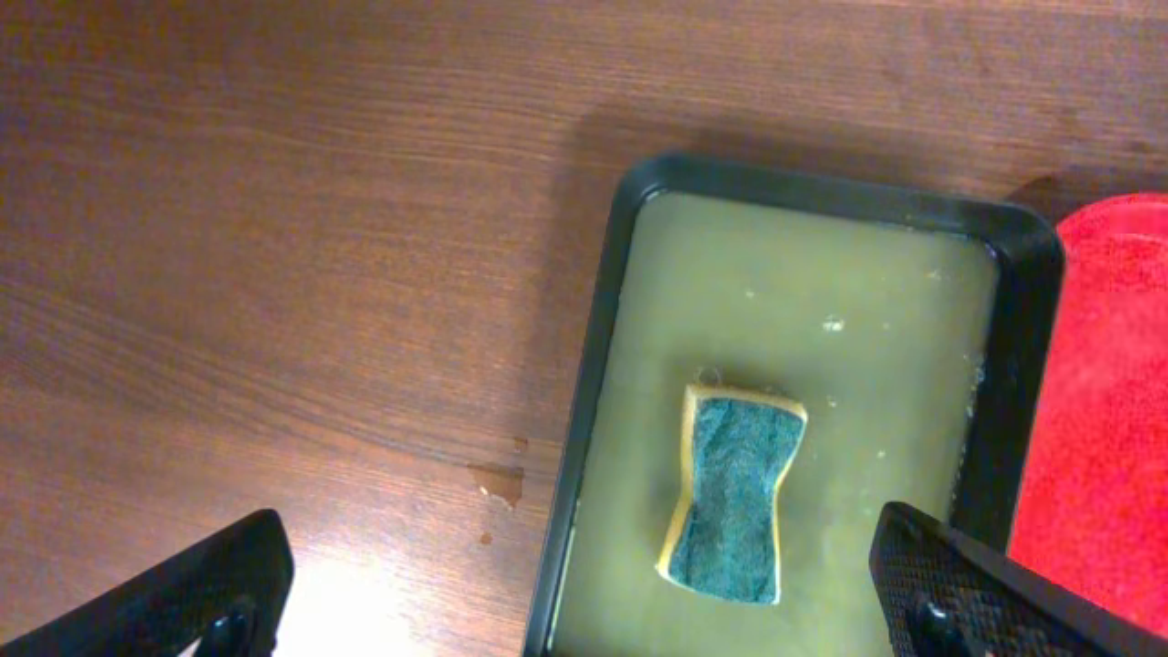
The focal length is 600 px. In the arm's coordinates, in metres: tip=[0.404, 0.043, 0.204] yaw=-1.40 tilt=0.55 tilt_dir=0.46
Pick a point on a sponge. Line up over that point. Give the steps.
Sponge: pixel (743, 426)
Where the gripper would land: (654, 424)
Error right in the picture ≈ 0.042 m
Error up in the picture ≈ 0.002 m
Picture right, in the arm's axes = (cos(yaw), sin(yaw)) = (cos(-1.40), sin(-1.40)) = (0.170, -0.985)
Picture up, in the arm's axes = (-sin(yaw), cos(yaw)) = (0.985, 0.170)
Move = error right · picture right + error up · picture up = 0.042 · (0.170, -0.985) + 0.002 · (0.985, 0.170) = (0.009, -0.041) m
Target = tip + move = (0.404, 0.043) + (0.009, -0.041) = (0.413, 0.002) m
Distance to move = √(0.009² + (-0.041)²) = 0.042 m
Lined up to begin with (within 0.02 m)? 0.042 ≥ 0.02, so no
